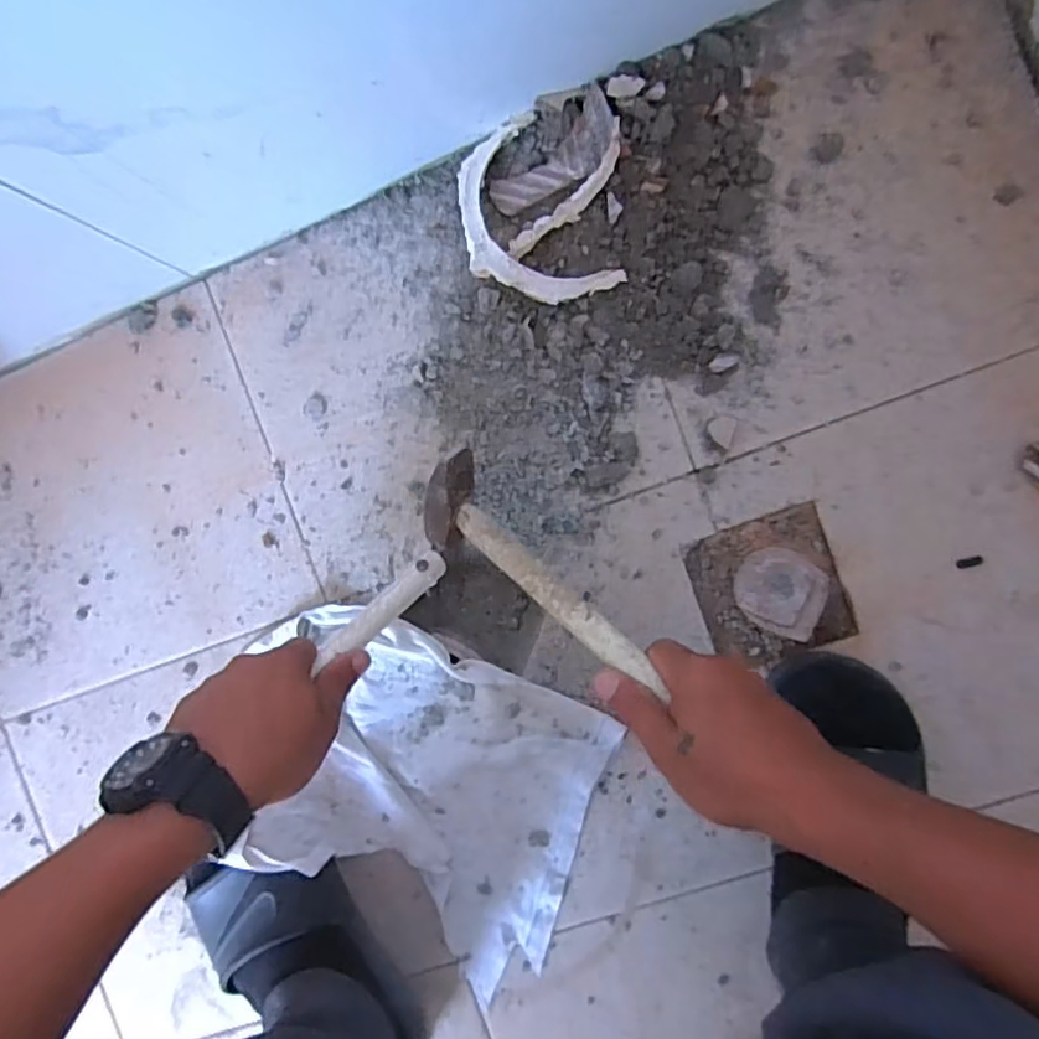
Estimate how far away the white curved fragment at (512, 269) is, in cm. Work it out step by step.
Opposite edges: (531, 114), (531, 298)
Physical span ≈ 12.8 cm
Span in pixels = 298 - 114 = 184 px
Focal length ≈ 720 px
Distance from the camera = focal length · physical span / span in pixels = 720 · 12.8 / 184 = 50.1 cm
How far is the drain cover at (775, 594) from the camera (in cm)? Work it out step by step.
Opposite edges: (735, 573), (823, 613)
Physical span ≈ 6.7 cm
Span in pixels = √((823 - 735)² + (613 - 573)²) = 97 px
Distance from the camera = focal length · physical span / span in pixels = 720 · 6.7 / 97 = 49.7 cm
